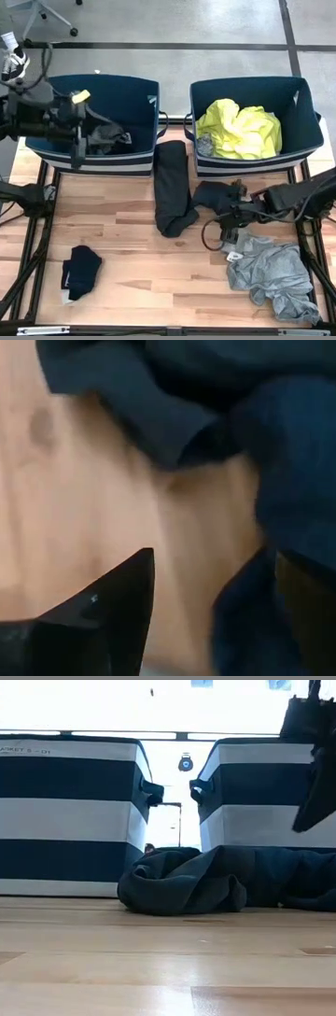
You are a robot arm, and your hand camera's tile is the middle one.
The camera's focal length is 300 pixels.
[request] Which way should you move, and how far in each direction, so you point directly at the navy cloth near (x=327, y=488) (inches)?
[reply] 2.1 inches to the right and 0.6 inches up
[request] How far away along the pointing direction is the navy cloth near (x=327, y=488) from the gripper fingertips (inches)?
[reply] 1.6 inches
